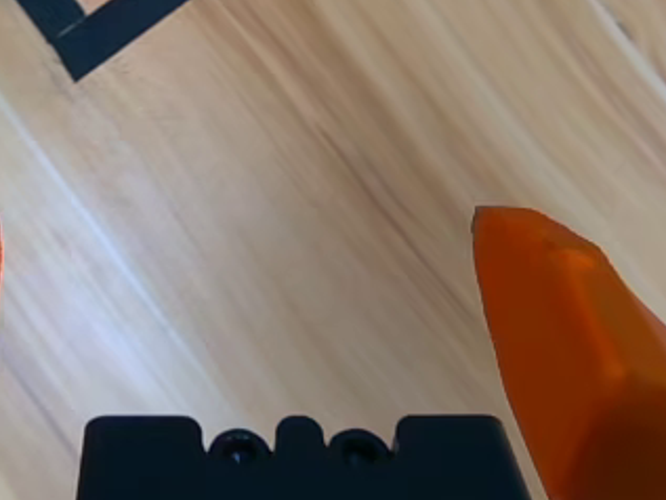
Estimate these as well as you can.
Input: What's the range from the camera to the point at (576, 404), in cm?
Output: About 11.8 cm.
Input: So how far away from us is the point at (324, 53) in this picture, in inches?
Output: It's roughly 13.1 in from the lens.
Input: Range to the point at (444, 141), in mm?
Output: It's 340 mm away.
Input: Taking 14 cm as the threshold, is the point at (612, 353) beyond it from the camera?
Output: nope
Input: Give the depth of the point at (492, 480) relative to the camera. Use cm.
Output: Around 8.2 cm.
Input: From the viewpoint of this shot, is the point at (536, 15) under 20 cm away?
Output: nope
